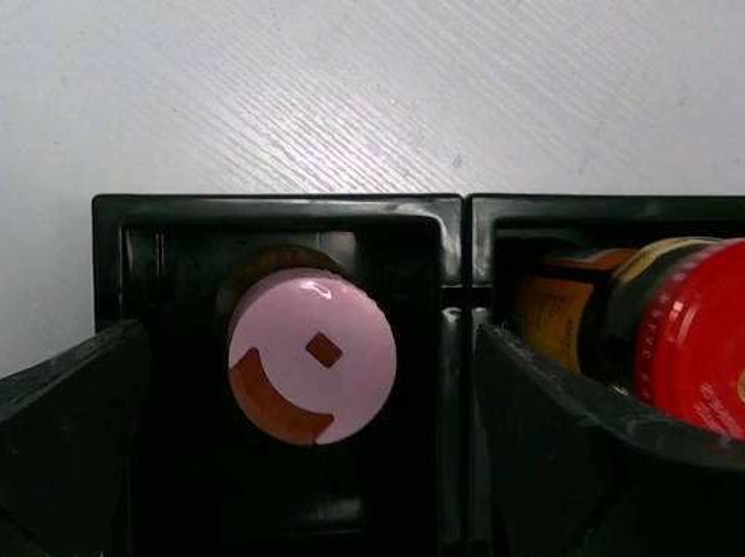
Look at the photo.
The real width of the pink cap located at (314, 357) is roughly 0.046 m.
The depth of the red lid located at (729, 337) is 0.147 m.
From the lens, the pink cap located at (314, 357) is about 0.163 m away.
